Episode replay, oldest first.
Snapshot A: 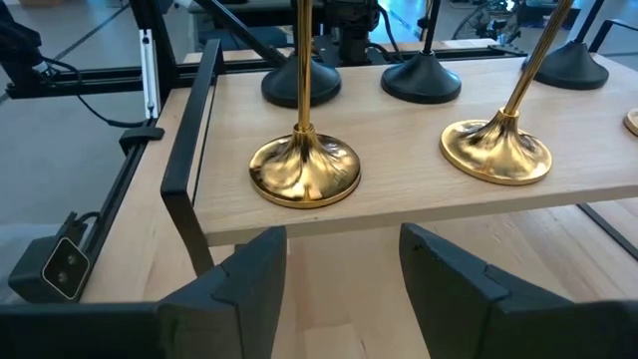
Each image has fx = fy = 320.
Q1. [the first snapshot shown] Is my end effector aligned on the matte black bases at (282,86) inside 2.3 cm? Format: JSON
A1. {"answer": false}

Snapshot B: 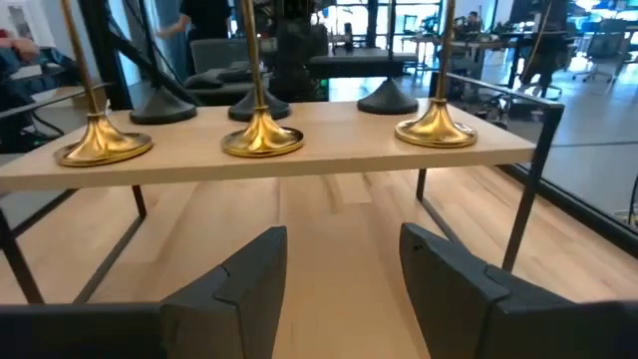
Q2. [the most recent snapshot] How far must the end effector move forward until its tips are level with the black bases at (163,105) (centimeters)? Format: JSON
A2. {"answer_cm": 26.4}

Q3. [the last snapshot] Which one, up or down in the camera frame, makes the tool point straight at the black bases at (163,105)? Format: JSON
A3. {"answer": "up"}

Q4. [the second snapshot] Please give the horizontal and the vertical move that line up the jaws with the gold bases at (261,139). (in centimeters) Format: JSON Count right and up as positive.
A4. {"right_cm": -5.1, "up_cm": 0.1}

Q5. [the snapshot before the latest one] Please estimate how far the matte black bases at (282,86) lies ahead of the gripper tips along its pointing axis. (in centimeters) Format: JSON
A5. {"answer_cm": 19.1}

